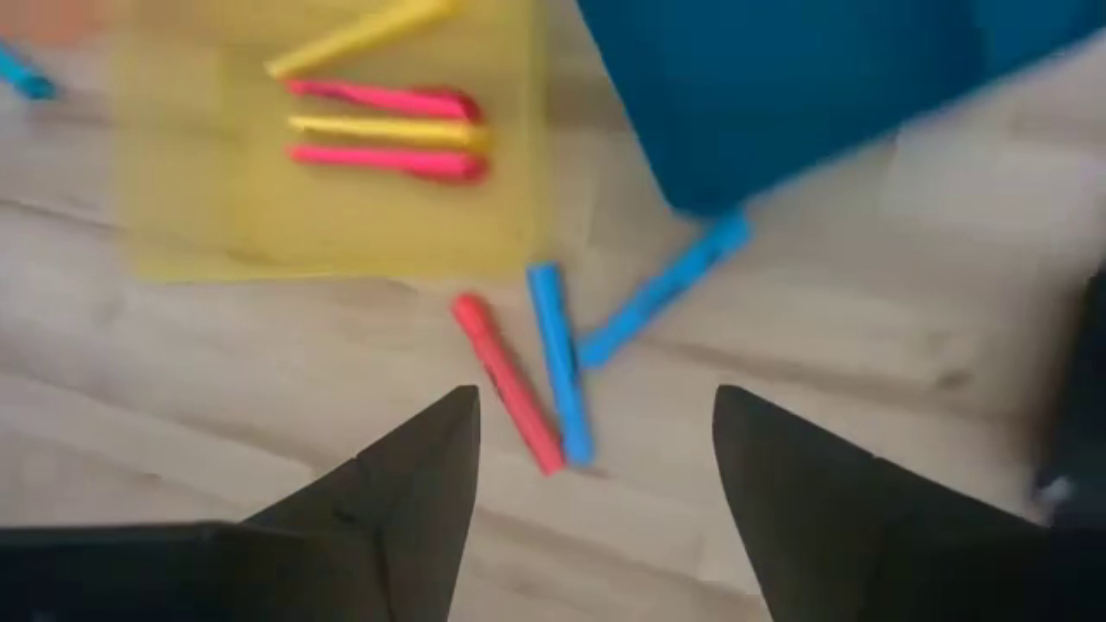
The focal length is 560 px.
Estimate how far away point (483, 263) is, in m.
0.352
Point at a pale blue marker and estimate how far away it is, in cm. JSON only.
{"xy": [28, 88], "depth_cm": 40.6}
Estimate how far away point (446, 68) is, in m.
0.344
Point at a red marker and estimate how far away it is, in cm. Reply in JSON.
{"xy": [470, 310], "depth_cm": 34.3}
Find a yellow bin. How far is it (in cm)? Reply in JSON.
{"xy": [235, 215], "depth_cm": 39.1}
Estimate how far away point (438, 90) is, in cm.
34.2
